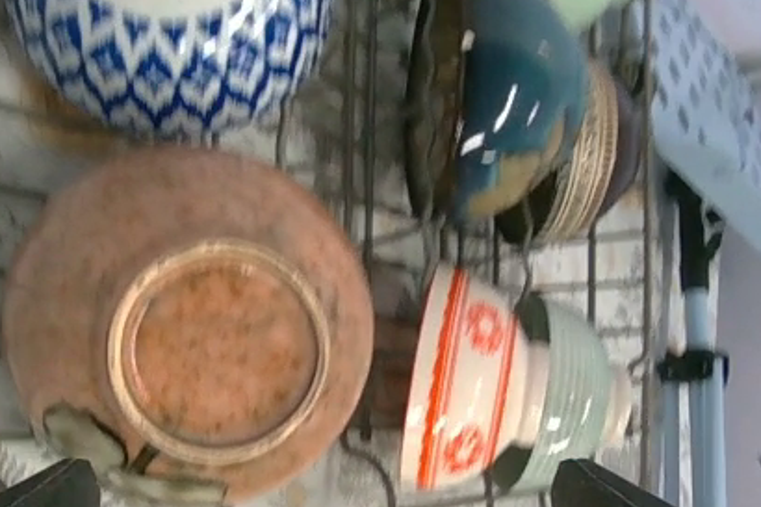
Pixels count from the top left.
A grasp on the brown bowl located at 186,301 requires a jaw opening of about 11.5 centimeters.
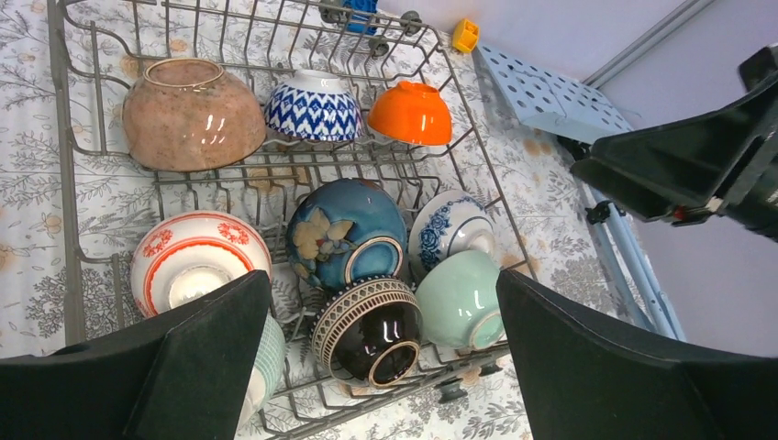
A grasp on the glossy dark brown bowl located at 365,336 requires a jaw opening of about 9.4 centimeters.
